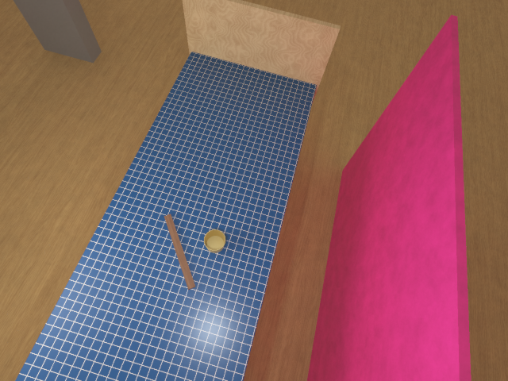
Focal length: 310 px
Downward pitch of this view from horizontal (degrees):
64°
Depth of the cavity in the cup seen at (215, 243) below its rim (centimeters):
4.6 cm
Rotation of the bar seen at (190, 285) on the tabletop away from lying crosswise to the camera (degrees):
66°
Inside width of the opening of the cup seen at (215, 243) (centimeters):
6.3 cm
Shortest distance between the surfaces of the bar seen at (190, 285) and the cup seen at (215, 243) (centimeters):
6.9 cm
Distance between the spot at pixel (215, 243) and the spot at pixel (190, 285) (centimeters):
14.7 cm
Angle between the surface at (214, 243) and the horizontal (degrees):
0°
